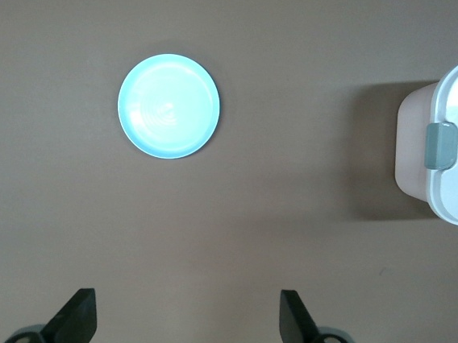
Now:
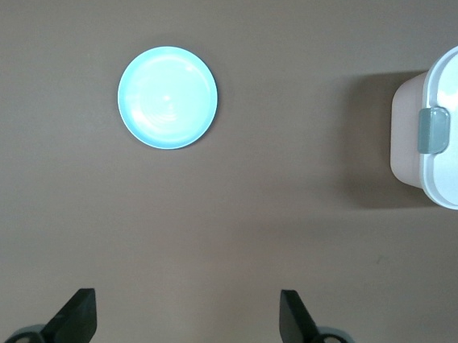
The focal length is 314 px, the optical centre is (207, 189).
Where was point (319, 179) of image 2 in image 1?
[322, 190]
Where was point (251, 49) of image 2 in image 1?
[254, 57]
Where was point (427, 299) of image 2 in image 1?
[430, 311]
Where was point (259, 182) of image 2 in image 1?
[261, 192]
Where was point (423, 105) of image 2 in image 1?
[431, 119]
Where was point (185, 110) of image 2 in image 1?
[187, 119]
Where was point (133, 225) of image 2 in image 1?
[133, 235]
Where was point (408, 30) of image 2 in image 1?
[415, 38]
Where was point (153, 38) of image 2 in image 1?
[154, 44]
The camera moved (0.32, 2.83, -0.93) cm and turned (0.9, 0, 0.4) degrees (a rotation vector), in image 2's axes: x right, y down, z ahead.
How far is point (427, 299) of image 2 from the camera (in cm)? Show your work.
In image 1: (430, 311)
Lens distortion: small
Corrected for the turn = (430, 311) rotated by (-0.9, 0, -0.4) degrees = (432, 315)
Disparity in y = 315 - 299 = 16 px
Pixels from centre = 315 - 189 = 126 px
Depth = (focal length * move down - pixels from centre * move ahead) / disparity = (314 * 2.83 - 126 * (-0.93)) / 16 = (888.62 - (-117.18)) / 16 = 1005.8 / 16 = 62.9 cm
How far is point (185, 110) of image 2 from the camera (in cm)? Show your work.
In image 1: (187, 119)
Lens distortion: small
Corrected for the turn = (187, 119) rotated by (-0.9, 0, -0.4) degrees = (187, 124)
Disparity in y = 124 - 110 = 14 px
Pixels from centre = 124 - 189 = -65 px
Depth = (focal length * move down - pixels from centre * move ahead) / disparity = (314 * 2.83 - (-65) * (-0.93)) / 14 = (888.62 - 60.45) / 14 = 828.17 / 14 = 59.2 cm
